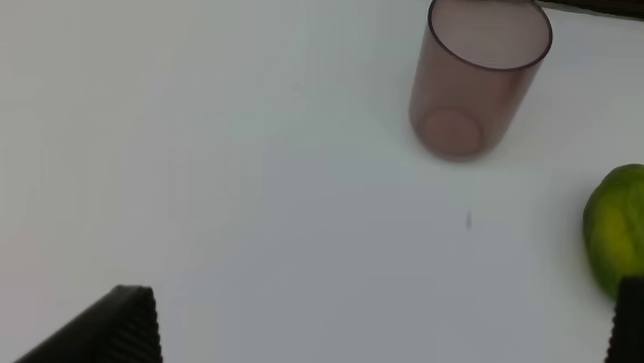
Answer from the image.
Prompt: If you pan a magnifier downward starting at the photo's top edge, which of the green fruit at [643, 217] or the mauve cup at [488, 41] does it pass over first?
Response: The mauve cup.

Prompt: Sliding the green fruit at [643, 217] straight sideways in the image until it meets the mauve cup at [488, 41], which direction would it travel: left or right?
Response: Left.

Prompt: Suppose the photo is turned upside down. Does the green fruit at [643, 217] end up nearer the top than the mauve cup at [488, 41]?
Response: Yes.

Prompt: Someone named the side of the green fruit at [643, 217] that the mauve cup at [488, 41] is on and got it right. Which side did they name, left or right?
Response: Left.

